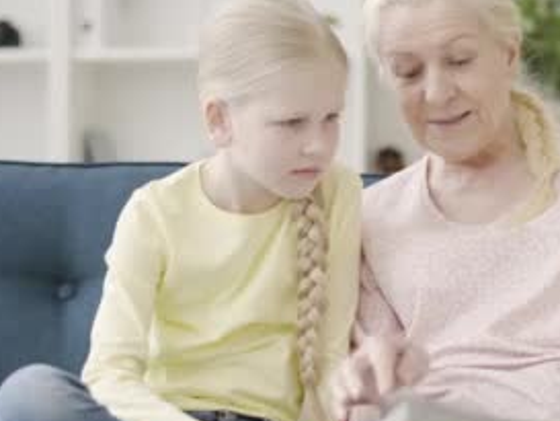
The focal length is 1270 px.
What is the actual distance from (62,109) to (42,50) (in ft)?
0.64

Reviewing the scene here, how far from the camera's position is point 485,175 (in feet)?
5.18

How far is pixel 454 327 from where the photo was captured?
1480mm

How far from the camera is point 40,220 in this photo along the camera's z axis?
1842mm

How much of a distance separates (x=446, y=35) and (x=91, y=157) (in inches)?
97.9

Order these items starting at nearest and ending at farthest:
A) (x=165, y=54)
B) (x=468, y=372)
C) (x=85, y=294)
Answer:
(x=468, y=372) < (x=85, y=294) < (x=165, y=54)

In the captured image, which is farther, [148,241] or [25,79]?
[25,79]

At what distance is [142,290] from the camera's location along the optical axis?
4.87 ft

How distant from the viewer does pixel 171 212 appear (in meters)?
1.54

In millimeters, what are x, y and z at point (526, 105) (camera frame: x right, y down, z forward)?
(316, -135, 1617)

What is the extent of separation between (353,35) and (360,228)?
7.04 ft

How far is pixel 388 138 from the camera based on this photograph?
3893 millimetres

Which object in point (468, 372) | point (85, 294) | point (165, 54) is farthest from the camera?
point (165, 54)

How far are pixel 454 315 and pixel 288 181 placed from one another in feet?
0.82

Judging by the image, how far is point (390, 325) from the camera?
154cm

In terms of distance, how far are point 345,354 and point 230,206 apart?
0.78ft

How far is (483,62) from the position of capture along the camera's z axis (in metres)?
1.50

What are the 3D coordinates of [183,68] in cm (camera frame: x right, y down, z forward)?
(-30, -44, 396)

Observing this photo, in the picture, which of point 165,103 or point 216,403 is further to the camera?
point 165,103

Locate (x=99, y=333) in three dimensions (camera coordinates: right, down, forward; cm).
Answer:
(-20, 14, 146)

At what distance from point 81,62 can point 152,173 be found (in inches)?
79.5

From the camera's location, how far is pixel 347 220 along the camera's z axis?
1566 millimetres
